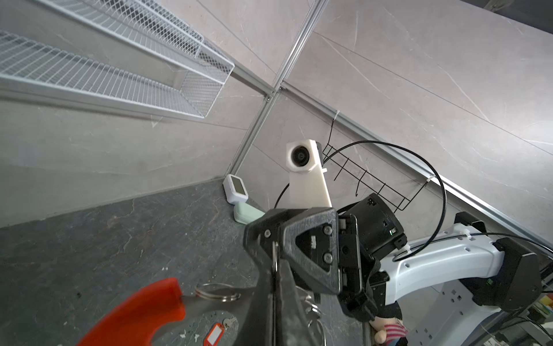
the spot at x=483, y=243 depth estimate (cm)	28.8
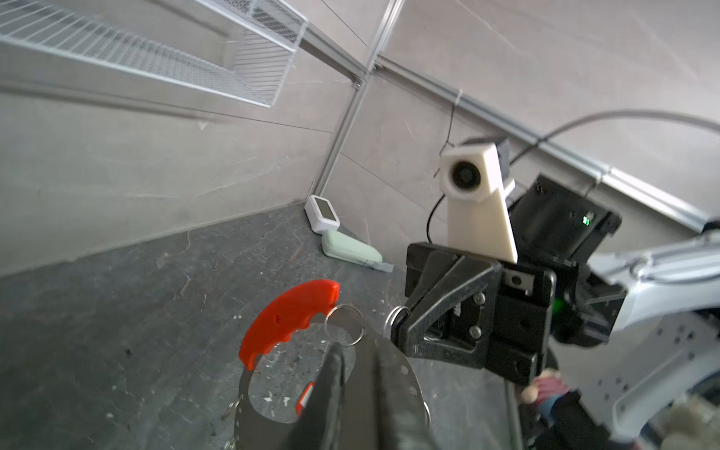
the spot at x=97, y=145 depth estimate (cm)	33.8
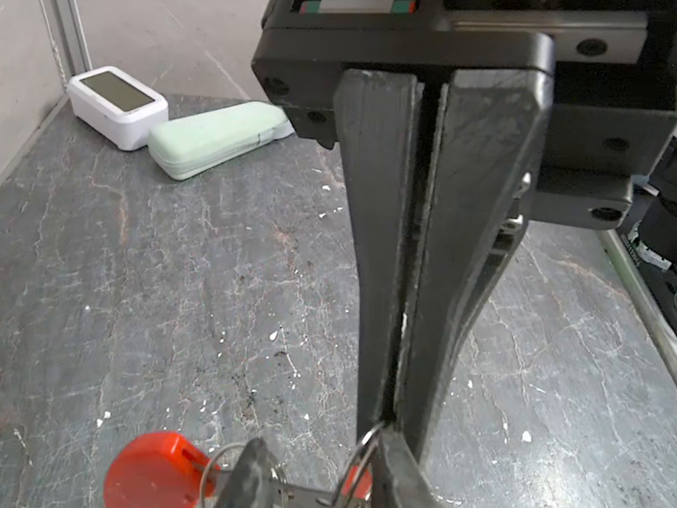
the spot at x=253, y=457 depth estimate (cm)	9.0
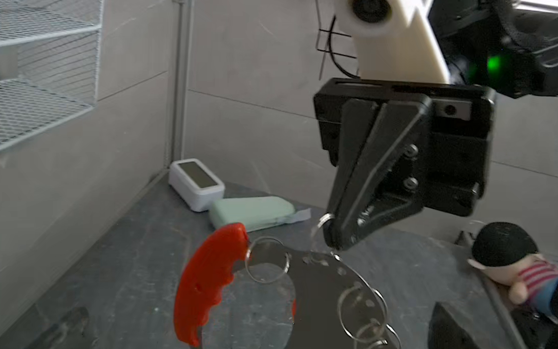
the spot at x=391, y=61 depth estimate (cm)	19.6
